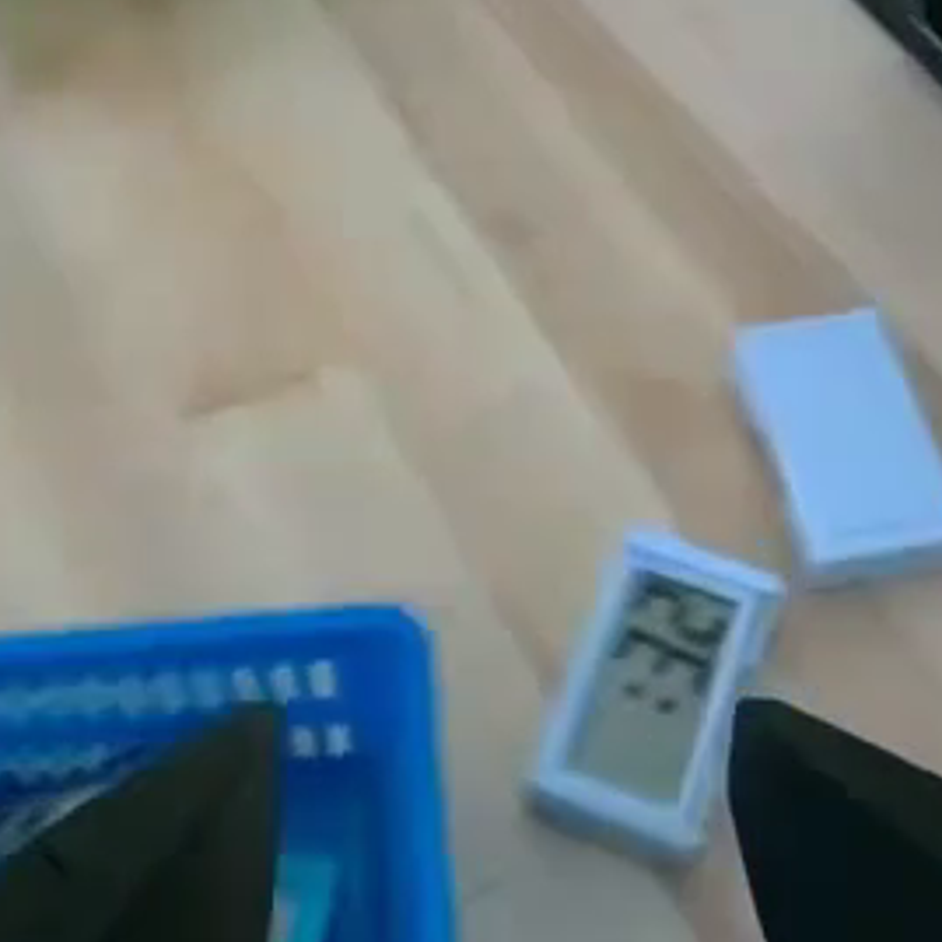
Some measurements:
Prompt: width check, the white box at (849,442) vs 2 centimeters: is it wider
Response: yep

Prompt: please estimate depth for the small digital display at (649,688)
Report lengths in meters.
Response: About 0.228 meters from the camera.

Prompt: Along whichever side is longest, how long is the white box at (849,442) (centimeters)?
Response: I'd say 6.2 centimeters.

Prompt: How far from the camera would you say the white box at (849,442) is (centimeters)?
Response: About 24.6 centimeters.

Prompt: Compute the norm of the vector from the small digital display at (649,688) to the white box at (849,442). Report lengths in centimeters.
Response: I'd say 7.2 centimeters.

